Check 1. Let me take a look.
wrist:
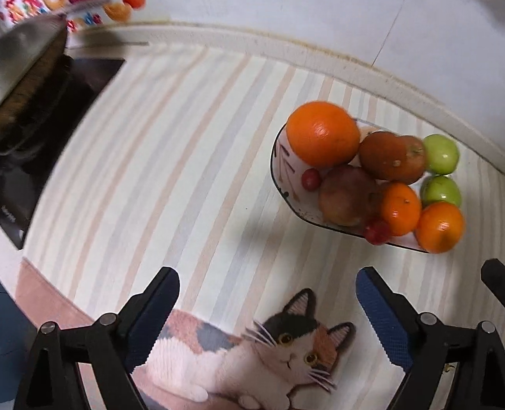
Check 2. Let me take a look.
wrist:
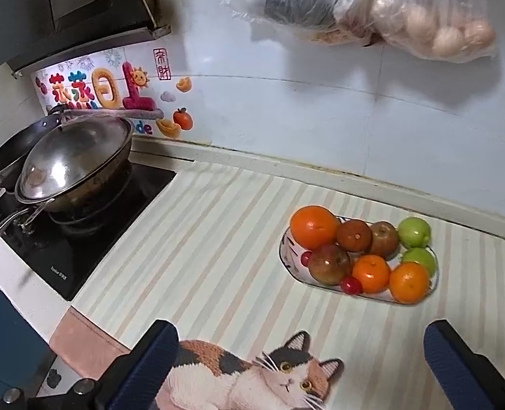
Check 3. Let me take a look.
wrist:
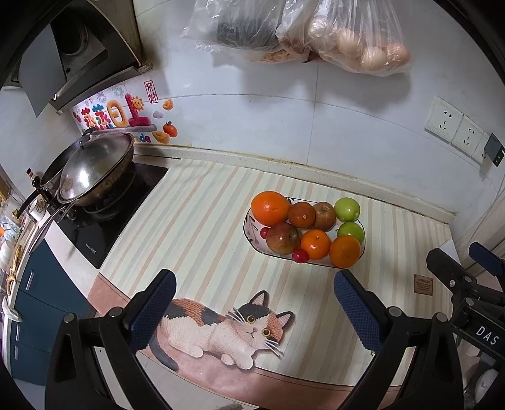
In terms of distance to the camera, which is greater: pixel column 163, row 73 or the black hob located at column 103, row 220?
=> the black hob located at column 103, row 220
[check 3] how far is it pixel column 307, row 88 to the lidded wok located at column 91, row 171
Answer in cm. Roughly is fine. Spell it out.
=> fifty-six centimetres
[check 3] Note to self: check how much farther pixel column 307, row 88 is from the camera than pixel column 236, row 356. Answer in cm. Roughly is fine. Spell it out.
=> five centimetres
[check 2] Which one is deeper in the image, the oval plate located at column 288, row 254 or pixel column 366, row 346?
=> the oval plate located at column 288, row 254
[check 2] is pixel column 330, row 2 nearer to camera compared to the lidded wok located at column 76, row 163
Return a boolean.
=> true
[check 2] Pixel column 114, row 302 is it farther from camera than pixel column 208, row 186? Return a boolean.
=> false
